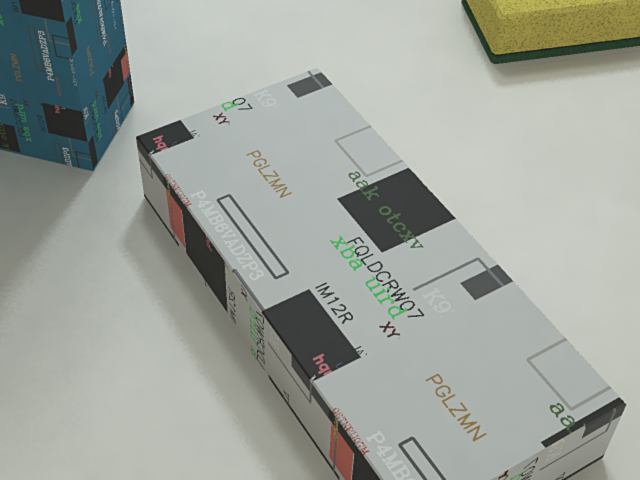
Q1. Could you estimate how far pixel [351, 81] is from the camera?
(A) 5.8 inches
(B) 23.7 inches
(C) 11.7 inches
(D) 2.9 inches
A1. (B)

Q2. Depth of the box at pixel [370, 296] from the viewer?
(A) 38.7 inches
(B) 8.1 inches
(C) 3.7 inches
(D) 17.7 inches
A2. (D)

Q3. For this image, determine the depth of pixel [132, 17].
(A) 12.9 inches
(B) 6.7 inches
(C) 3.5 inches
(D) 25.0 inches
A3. (D)

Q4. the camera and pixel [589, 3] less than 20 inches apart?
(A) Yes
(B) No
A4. (B)

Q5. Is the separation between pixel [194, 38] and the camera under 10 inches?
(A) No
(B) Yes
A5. (A)

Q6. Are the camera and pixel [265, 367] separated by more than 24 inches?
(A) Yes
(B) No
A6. (B)

